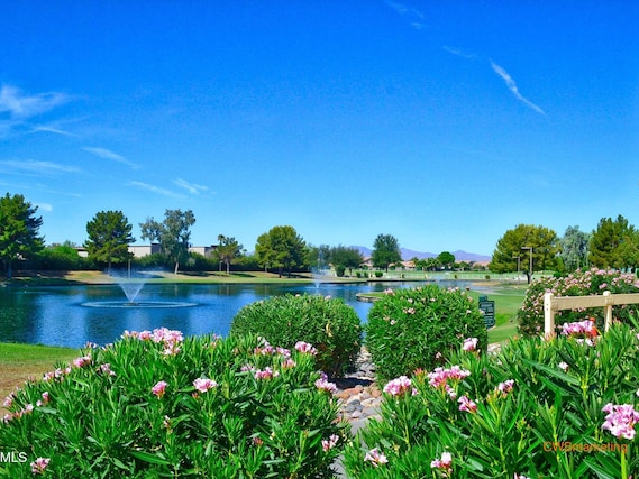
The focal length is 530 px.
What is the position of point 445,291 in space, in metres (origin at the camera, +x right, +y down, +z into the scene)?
(2.00, 0.82, 8.52)

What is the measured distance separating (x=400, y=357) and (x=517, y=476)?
244 inches

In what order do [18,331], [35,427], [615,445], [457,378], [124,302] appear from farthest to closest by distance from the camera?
[124,302] > [18,331] > [35,427] > [457,378] > [615,445]

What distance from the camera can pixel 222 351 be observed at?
3008 millimetres

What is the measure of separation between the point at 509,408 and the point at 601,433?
11.3 inches

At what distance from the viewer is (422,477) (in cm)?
188

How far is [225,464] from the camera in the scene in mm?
2320

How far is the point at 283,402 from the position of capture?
2.68 m

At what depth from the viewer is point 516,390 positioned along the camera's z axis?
207 centimetres

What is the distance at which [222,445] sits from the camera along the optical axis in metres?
2.50

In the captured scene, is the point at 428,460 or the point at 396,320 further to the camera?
the point at 396,320

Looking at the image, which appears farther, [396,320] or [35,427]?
[396,320]

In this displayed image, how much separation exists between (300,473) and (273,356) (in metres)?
0.79

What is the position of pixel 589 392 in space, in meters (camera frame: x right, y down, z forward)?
(0.95, 0.54, 1.90)

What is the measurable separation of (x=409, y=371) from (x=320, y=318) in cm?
158

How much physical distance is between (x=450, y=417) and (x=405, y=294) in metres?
6.34

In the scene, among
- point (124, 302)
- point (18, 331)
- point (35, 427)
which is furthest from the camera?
point (124, 302)

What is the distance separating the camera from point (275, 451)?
2569 mm

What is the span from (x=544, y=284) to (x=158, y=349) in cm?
982

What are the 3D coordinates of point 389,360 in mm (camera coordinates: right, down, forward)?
(1035, 1809, 7940)

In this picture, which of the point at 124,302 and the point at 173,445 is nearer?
the point at 173,445

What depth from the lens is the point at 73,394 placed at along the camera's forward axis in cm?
267

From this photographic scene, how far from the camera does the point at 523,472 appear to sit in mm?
1764
